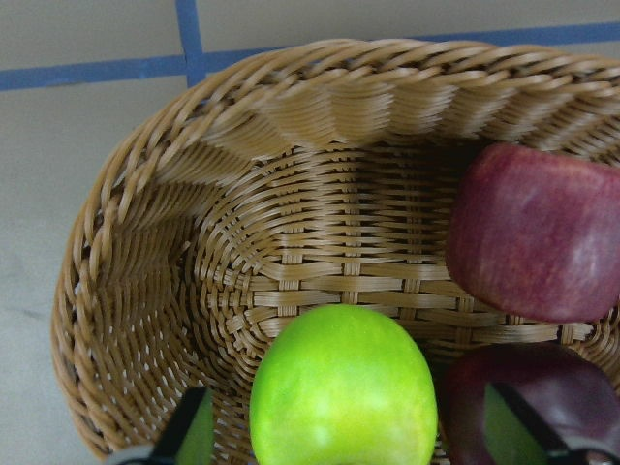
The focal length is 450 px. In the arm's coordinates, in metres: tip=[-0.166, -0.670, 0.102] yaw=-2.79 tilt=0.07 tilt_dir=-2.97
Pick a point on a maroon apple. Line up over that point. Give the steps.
Maroon apple: at (533, 247)
Where the gripper would land: (340, 379)
Offset right in the image: about 0.077 m
Offset up in the image: about 0.048 m
Image right, in the arm's axes = (cos(yaw), sin(yaw)) = (cos(-2.79), sin(-2.79)) = (-0.939, -0.344)
Image up, in the arm's axes = (-sin(yaw), cos(yaw)) = (0.344, -0.939)
Move = offset right * image right + offset up * image up = 0.077 * (-0.939, -0.344) + 0.048 * (0.344, -0.939) = (-0.056, -0.072) m
New position = tip + move = (-0.166, -0.670) + (-0.056, -0.072) = (-0.222, -0.742) m
Distance to move = sqrt((-0.056)^2 + (-0.072)^2) = 0.091 m
Lined up already (within 0.02 m)? 0.091 >= 0.02, so no
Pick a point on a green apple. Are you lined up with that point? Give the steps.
Green apple: at (343, 391)
Where the gripper would land: (340, 379)
Offset right in the image: about 0.001 m
Offset up in the image: about -0.004 m
Image right, in the arm's axes = (cos(yaw), sin(yaw)) = (cos(-2.79), sin(-2.79)) = (-0.939, -0.344)
Image up, in the arm's axes = (-sin(yaw), cos(yaw)) = (0.344, -0.939)
Move = offset right * image right + offset up * image up = 0.001 * (-0.939, -0.344) + (-0.004) * (0.344, -0.939) = (-0.002, 0.003) m
New position = tip + move = (-0.166, -0.670) + (-0.002, 0.003) = (-0.168, -0.667) m
Distance to move = sqrt((-0.002)^2 + 0.003^2) = 0.004 m
Lined up (within 0.02 m)? 0.004 < 0.02, so yes
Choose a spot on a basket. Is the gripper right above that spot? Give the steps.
Basket: at (289, 189)
Where the gripper would land: (340, 379)
Offset right in the image: about -0.017 m
Offset up in the image: about 0.071 m
Image right, in the arm's axes = (cos(yaw), sin(yaw)) = (cos(-2.79), sin(-2.79)) = (-0.939, -0.344)
Image up, in the arm's axes = (-sin(yaw), cos(yaw)) = (0.344, -0.939)
Move = offset right * image right + offset up * image up = -0.017 * (-0.939, -0.344) + 0.071 * (0.344, -0.939) = (0.040, -0.061) m
New position = tip + move = (-0.166, -0.670) + (0.040, -0.061) = (-0.126, -0.731) m
Distance to move = sqrt(0.040^2 + (-0.061)^2) = 0.073 m
Lined up (within 0.02 m)? 0.073 >= 0.02, so no
